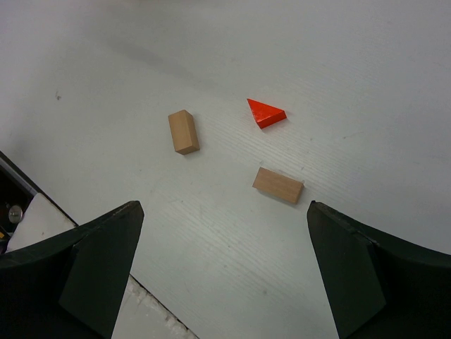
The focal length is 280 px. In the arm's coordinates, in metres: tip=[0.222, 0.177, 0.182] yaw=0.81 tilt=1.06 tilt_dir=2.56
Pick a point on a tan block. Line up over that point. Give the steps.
Tan block: pixel (182, 126)
Spot straight below the gripper: (273, 212)
Error right in the image: about -0.107 m
Error up in the image: about 0.107 m
Image right, in the arm's axes = (cos(yaw), sin(yaw)) = (cos(0.81), sin(0.81)) = (0.689, 0.724)
Image up, in the arm's axes = (-sin(yaw), cos(yaw)) = (-0.724, 0.689)
Move = error right * image right + error up * image up = -0.107 * (0.689, 0.724) + 0.107 * (-0.724, 0.689) = (-0.151, -0.004) m
Target = tip + move = (0.222, 0.177) + (-0.151, -0.004) = (0.071, 0.173) m
Distance to move = sqrt((-0.151)^2 + (-0.004)^2) = 0.151 m
Lined up before moving (within 0.02 m)? 0.151 >= 0.02, so no
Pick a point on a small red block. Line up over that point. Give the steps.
Small red block: pixel (266, 114)
Spot straight below the gripper: (273, 212)
Error right in the image: about 0.000 m
Error up in the image: about 0.109 m
Image right, in the arm's axes = (cos(yaw), sin(yaw)) = (cos(0.81), sin(0.81)) = (0.689, 0.724)
Image up, in the arm's axes = (-sin(yaw), cos(yaw)) = (-0.724, 0.689)
Move = error right * image right + error up * image up = 0.000 * (0.689, 0.724) + 0.109 * (-0.724, 0.689) = (-0.079, 0.075) m
Target = tip + move = (0.222, 0.177) + (-0.079, 0.075) = (0.143, 0.252) m
Distance to move = sqrt((-0.079)^2 + 0.075^2) = 0.109 m
Lined up before moving (within 0.02 m)? 0.109 >= 0.02, so no
